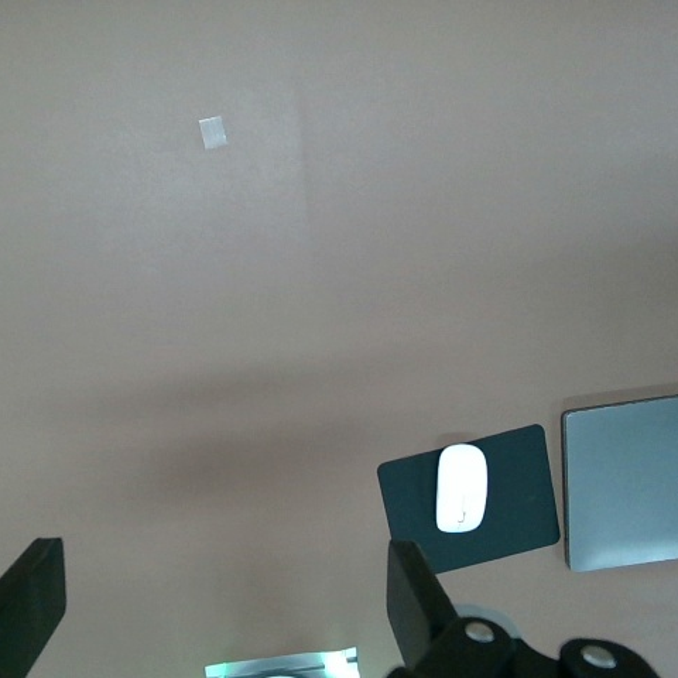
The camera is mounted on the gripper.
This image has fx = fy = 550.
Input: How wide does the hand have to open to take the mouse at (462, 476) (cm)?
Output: 6.0 centimeters
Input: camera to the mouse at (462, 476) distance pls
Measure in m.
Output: 0.646 meters
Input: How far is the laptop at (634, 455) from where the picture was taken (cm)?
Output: 65.8 centimeters
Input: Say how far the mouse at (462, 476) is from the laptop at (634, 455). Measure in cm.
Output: 21.6 centimeters
